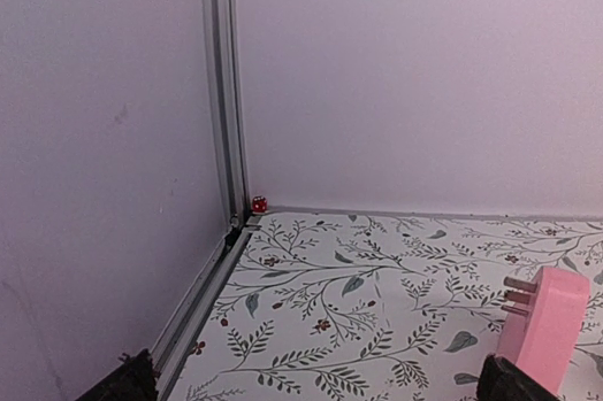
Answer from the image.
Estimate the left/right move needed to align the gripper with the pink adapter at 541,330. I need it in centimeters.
right: 11.9
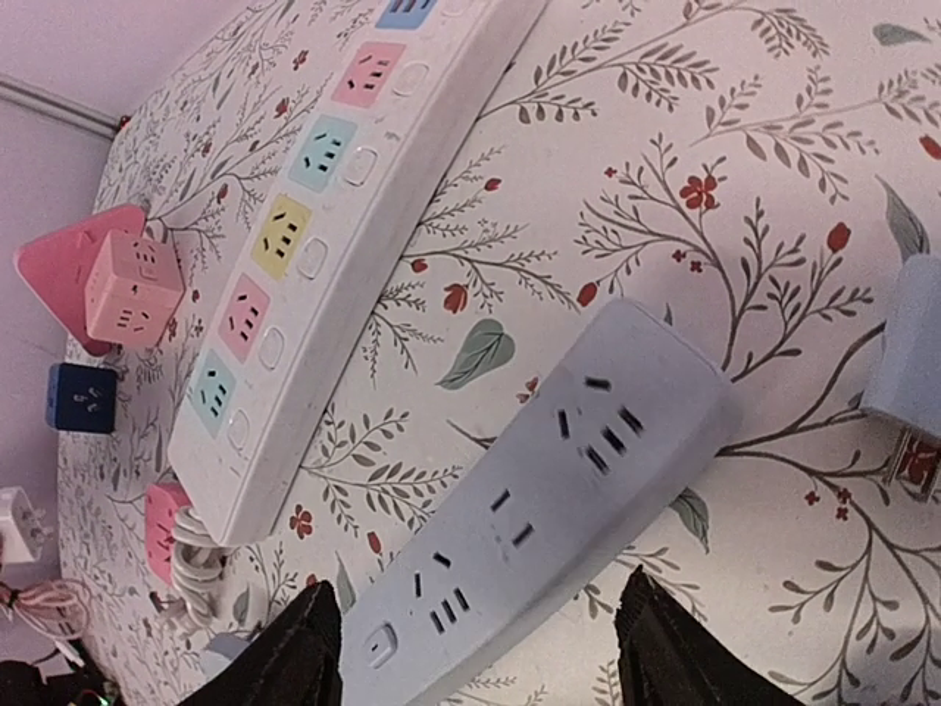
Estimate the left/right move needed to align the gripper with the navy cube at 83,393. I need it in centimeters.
left: 34.7
